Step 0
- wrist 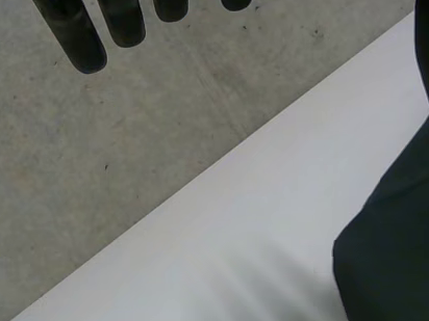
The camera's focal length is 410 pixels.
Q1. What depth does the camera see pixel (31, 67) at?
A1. Pixel (31, 67) sits about 58.1 centimetres away.

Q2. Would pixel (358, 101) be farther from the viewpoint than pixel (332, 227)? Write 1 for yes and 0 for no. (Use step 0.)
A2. 1

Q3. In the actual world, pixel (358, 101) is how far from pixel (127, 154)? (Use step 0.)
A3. 34.9 centimetres or so.

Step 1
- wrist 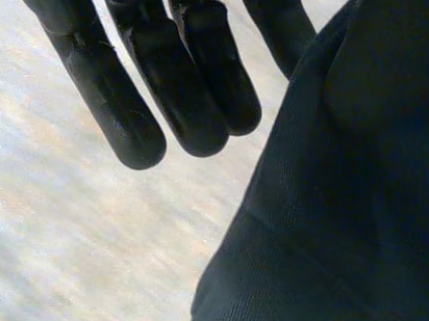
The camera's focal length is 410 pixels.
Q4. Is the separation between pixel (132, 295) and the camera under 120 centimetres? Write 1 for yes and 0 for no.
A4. 1

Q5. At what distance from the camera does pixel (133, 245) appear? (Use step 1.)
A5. 56.0 centimetres from the camera.

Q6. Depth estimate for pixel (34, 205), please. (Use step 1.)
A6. Around 54.9 centimetres.

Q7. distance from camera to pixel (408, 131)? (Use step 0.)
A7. 40.4 centimetres from the camera.

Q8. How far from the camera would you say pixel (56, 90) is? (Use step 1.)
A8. 54.2 centimetres from the camera.

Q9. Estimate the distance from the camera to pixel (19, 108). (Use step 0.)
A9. About 58.5 centimetres from the camera.

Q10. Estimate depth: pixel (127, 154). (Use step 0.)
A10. Close to 63.9 centimetres.

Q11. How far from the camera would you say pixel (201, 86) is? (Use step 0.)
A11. Maybe 65.7 centimetres.

